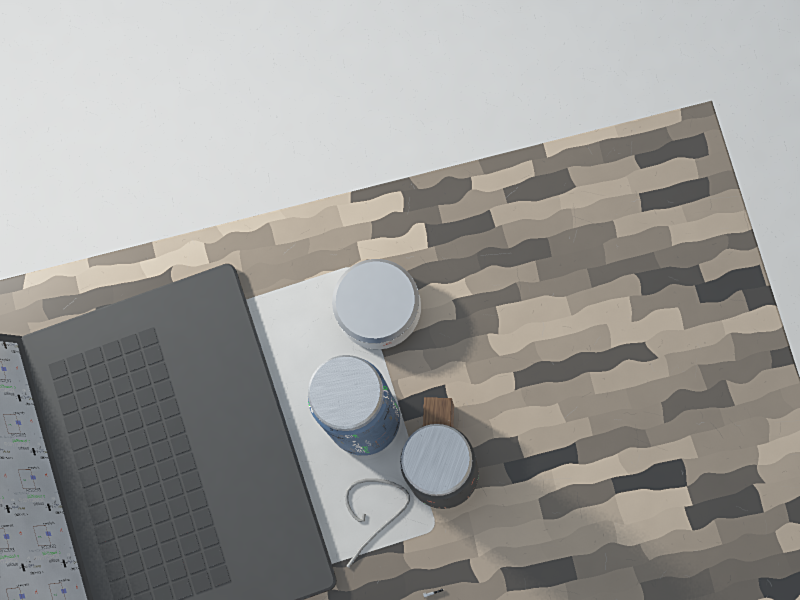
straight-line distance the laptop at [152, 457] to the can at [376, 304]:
26 centimeters
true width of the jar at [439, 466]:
7 centimeters
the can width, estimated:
9 centimeters
